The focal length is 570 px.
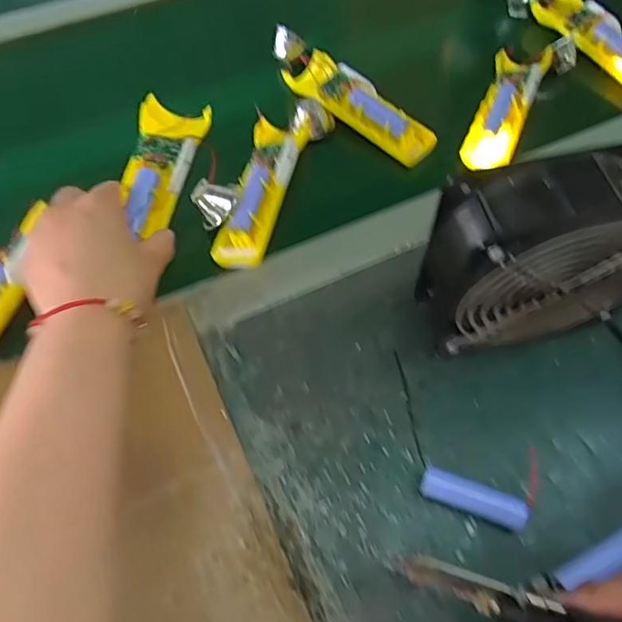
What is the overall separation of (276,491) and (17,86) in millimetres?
681

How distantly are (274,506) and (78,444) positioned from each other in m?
0.154

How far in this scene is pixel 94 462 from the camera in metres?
0.259

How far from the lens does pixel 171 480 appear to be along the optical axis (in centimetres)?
37.6

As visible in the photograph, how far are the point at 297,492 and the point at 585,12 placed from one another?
1.670 feet

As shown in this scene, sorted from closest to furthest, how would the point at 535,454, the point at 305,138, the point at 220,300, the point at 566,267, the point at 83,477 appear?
the point at 83,477, the point at 566,267, the point at 535,454, the point at 220,300, the point at 305,138

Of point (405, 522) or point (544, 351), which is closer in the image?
point (405, 522)

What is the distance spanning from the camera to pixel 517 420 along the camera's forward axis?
394 millimetres

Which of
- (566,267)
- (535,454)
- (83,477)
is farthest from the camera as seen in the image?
(535,454)

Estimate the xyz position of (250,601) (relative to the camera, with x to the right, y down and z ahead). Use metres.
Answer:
(-0.036, 0.172, 0.343)

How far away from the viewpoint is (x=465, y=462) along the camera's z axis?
0.388m

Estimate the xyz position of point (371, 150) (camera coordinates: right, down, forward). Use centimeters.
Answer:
(5.6, -15.0, 52.1)

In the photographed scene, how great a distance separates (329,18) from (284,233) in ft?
2.035

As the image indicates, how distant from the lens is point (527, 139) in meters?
0.650

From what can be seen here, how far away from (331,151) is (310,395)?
245 millimetres

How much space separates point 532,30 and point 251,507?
54.0 centimetres

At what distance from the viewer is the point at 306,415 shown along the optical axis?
0.405m

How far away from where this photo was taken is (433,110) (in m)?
0.939

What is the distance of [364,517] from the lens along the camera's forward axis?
37.1cm

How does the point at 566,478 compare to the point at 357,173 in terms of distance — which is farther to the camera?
the point at 357,173

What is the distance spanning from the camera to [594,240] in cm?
32.5

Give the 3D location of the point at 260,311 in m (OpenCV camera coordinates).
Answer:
(-0.039, 0.000, 0.444)
